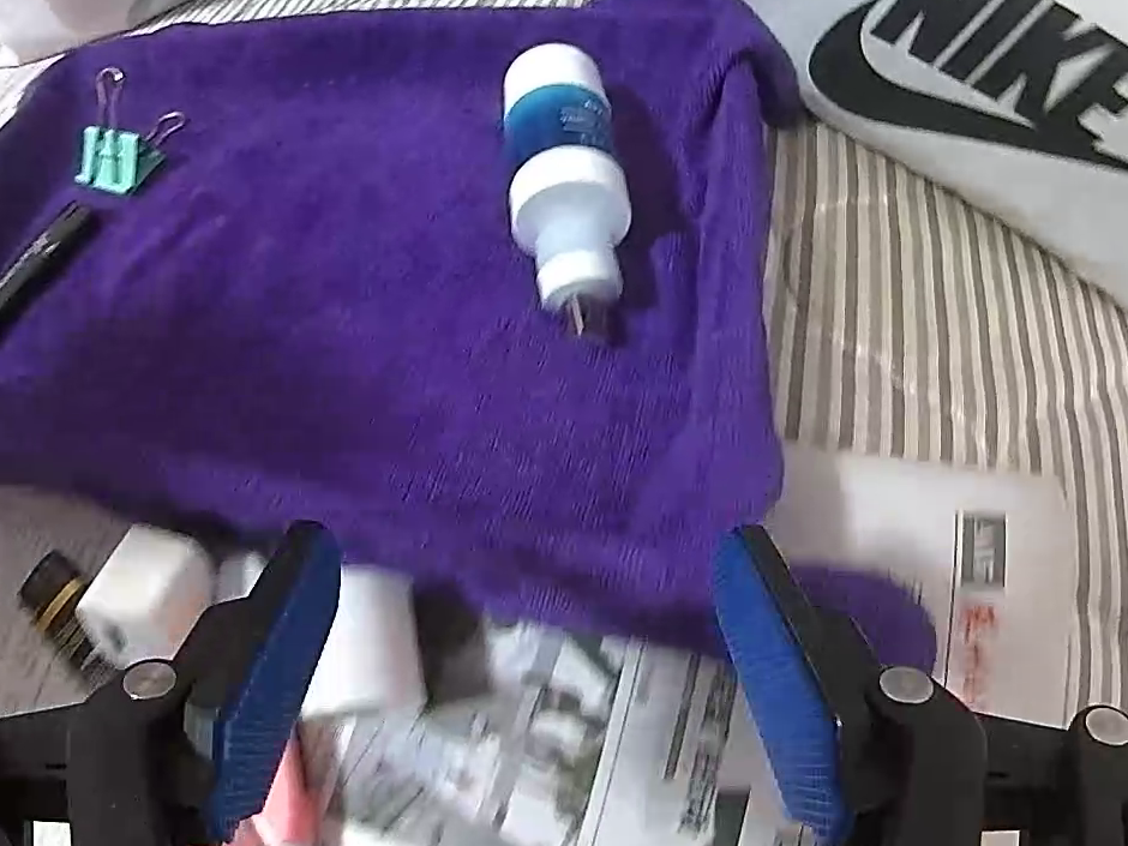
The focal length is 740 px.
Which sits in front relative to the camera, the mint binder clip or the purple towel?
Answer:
the purple towel
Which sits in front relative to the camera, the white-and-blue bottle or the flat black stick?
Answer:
the white-and-blue bottle
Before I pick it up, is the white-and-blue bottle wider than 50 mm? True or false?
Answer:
false
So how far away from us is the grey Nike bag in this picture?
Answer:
162 mm
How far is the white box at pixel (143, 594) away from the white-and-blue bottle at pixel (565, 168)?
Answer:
161 mm
